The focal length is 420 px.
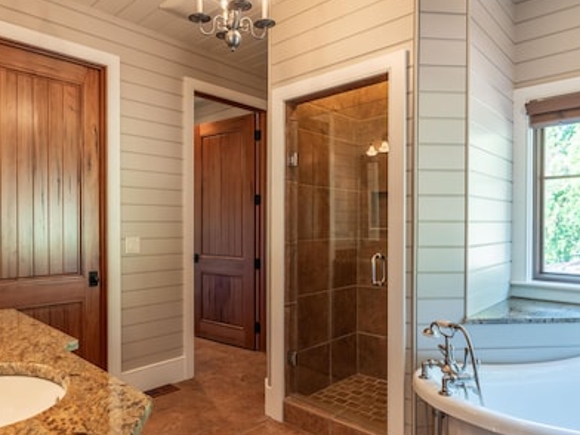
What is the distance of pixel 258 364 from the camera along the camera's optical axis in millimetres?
3710

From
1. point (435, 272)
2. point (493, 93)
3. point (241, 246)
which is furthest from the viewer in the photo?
point (241, 246)

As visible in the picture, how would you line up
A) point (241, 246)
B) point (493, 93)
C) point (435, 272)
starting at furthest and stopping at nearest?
point (241, 246)
point (493, 93)
point (435, 272)

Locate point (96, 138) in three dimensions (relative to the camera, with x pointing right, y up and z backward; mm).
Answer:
(-1329, 539, -2775)

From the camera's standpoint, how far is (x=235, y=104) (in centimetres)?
376

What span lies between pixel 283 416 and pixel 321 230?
1.28 metres

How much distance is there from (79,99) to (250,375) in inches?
97.3

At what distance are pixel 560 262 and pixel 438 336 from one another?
125 centimetres

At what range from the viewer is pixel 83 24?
272cm

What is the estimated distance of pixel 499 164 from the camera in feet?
8.60

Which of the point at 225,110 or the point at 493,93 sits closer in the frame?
the point at 493,93

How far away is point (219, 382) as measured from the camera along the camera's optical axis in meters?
3.22

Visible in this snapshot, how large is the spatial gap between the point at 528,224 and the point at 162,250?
253 centimetres

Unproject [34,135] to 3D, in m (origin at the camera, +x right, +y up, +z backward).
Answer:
(-1.59, 0.51, -2.48)

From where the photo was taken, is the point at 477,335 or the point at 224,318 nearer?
the point at 477,335

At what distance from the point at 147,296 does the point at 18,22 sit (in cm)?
194

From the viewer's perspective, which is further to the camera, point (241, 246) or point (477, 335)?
point (241, 246)

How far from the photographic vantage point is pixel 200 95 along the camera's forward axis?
3.48m

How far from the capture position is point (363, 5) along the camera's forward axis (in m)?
2.32

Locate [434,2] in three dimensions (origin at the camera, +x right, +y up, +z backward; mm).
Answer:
(684, 1034, -2149)

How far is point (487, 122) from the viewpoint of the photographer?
96.2 inches

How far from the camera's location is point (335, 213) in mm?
3209

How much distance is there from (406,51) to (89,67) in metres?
2.04
